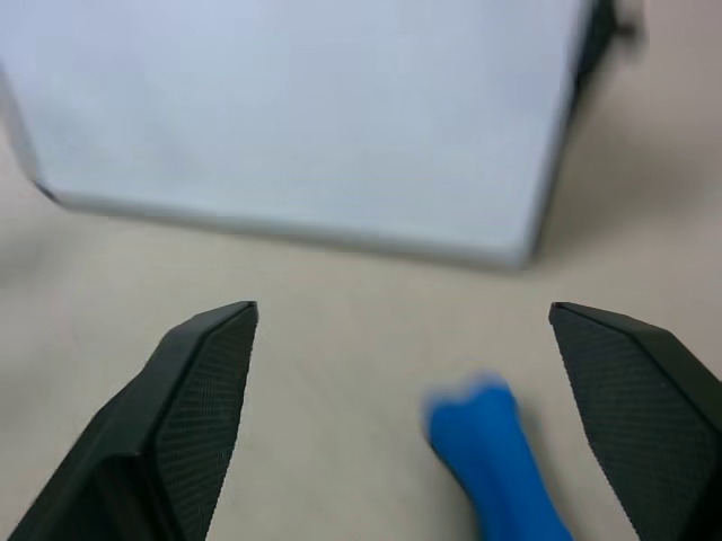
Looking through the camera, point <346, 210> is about 23.0 cm away.
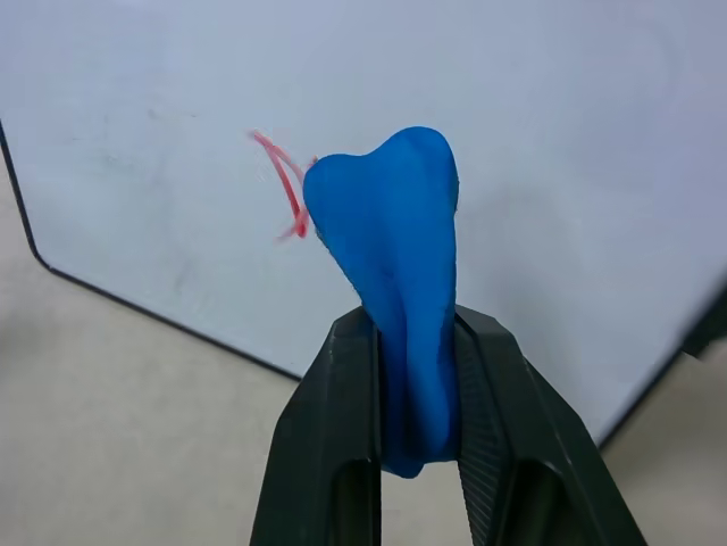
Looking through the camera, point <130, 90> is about 16.5 cm away.
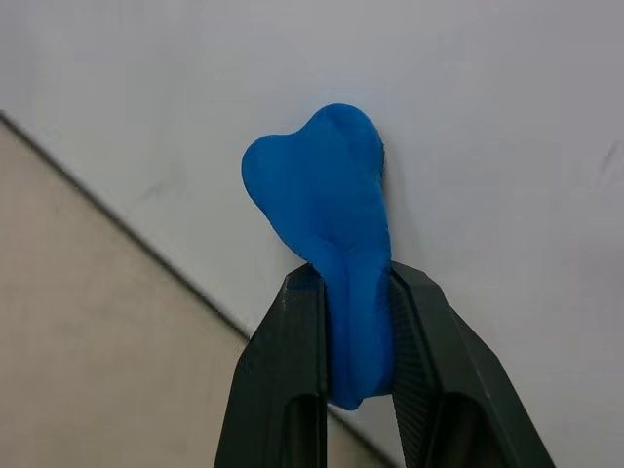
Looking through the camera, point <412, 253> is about 10.6 cm away.
